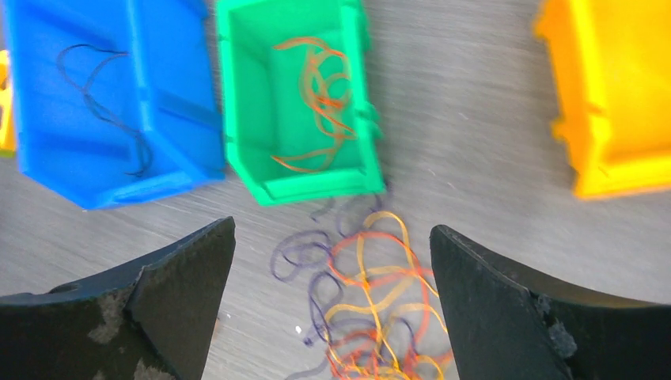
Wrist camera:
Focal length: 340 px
- If you faced the camera, which of your ears, left or right, would be farther from the orange bin near (607, 36)?
= right
- Which side should I shove the blue bin near (80, 154) from, left or right, so it slides out of the frame across the more distant side edge?
= left
- If one arm comes in from the left edge of the photo and another from the right, which arm is nearer to the orange bin near (607, 36), right or left?
= right
